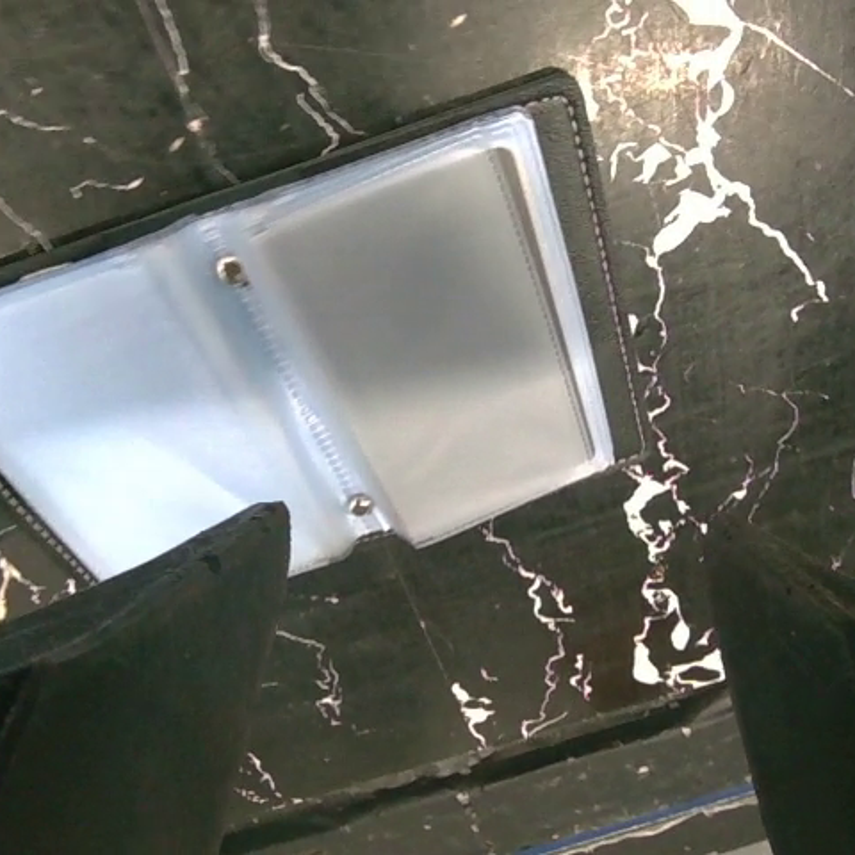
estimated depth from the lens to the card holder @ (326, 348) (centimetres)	17
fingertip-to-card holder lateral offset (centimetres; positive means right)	-4
